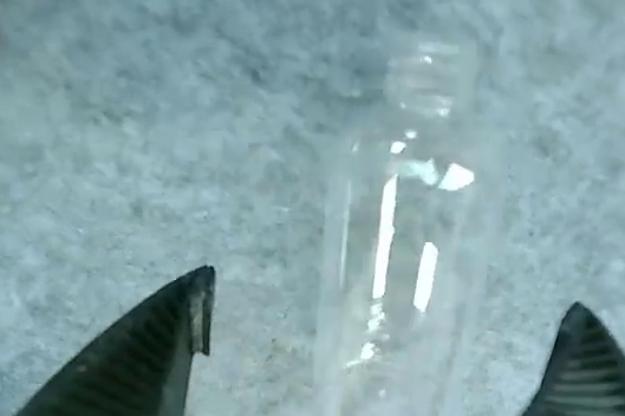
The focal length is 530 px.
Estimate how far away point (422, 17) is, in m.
0.131
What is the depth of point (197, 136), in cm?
14.8
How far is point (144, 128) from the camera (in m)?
0.147
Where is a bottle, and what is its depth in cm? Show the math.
Position in the image: (410, 209)
Edges: (325, 242), (485, 262)
Size in pixels = sqrt((485 - 325)**2 + (262 - 242)**2) = 161 px
Actual size ~ 4.9 cm
Depth = focal length * actual size / size in pixels = 530 * 4.9 / 161 = 16.1 cm
